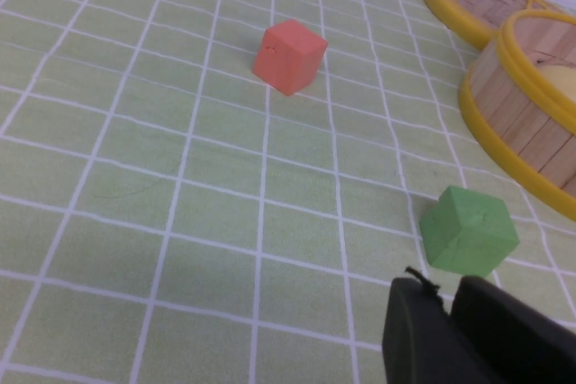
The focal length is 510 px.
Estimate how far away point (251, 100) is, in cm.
35.5
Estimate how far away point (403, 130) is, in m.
0.385
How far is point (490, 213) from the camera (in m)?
0.284
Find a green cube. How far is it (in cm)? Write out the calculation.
Location: (468, 230)
Edges: (457, 273), (479, 192)
Apparent size = sqrt((479 - 457)^2 + (273 - 192)^2) = 84 px
Physical size ≈ 4.8 cm
Depth = focal length * physical size / apparent size = 510 * 4.8 / 84 = 29.1 cm
